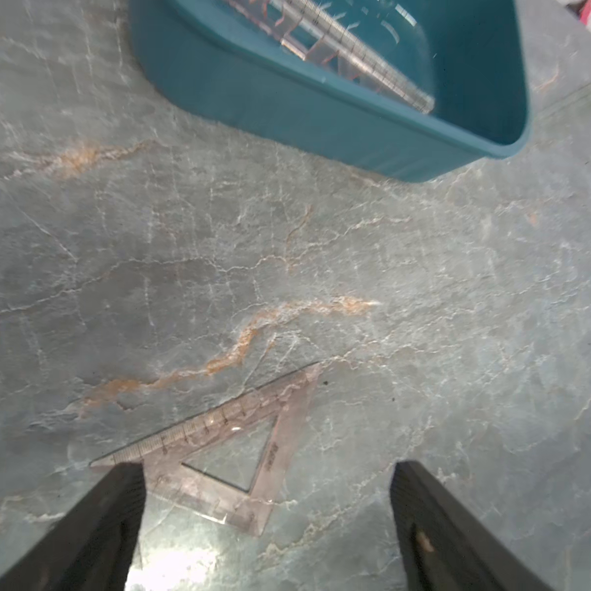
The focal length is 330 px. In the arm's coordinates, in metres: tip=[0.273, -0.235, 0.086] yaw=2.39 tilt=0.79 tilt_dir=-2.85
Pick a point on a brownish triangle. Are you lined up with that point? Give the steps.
Brownish triangle: at (210, 427)
Spot straight below the gripper: (193, 433)
Error right in the image: about 0.009 m
Error up in the image: about 0.003 m
Image right, in the arm's axes = (cos(yaw), sin(yaw)) = (cos(2.39), sin(2.39)) = (-0.731, 0.683)
Image up, in the arm's axes = (-sin(yaw), cos(yaw)) = (-0.683, -0.731)
Move = error right * image right + error up * image up = 0.009 * (-0.731, 0.683) + 0.003 * (-0.683, -0.731) = (-0.009, 0.004) m
Goal = tip + move = (0.273, -0.235) + (-0.009, 0.004) = (0.264, -0.231) m
Distance to move = sqrt((-0.009)^2 + 0.004^2) = 0.010 m
Lined up (within 0.02 m)? 0.010 < 0.02, so yes
